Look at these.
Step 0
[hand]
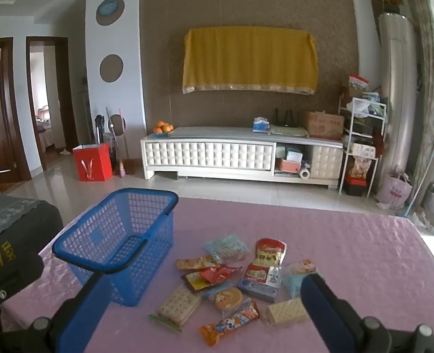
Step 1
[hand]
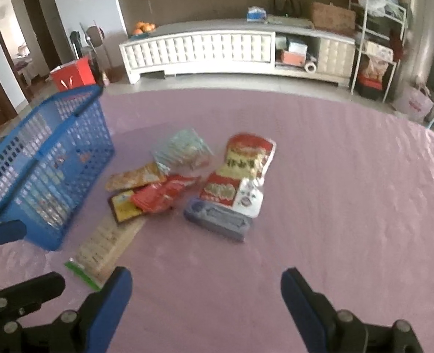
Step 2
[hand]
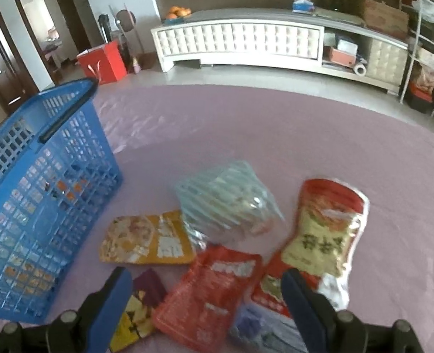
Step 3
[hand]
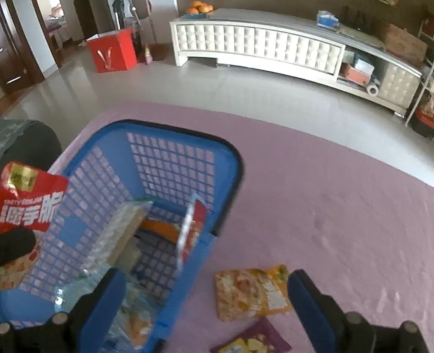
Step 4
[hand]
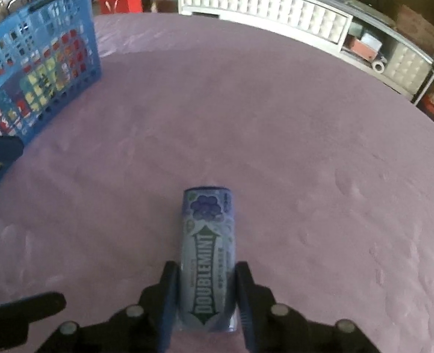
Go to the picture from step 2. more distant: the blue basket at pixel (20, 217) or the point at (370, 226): point at (370, 226)
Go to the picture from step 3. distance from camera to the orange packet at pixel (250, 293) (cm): 24.1
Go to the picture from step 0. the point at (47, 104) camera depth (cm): 330.6
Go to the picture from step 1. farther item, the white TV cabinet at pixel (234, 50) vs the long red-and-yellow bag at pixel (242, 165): white TV cabinet
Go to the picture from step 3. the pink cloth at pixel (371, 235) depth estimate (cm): 28.3
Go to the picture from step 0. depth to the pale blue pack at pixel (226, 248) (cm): 47.8
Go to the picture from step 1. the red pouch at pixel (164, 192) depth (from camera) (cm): 29.2
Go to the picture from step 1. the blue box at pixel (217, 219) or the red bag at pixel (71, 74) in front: blue box
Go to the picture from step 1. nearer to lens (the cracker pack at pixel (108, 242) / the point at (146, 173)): cracker pack at pixel (108, 242)
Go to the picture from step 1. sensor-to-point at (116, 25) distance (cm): 161.2
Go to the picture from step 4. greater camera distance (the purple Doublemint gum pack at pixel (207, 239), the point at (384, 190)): point at (384, 190)
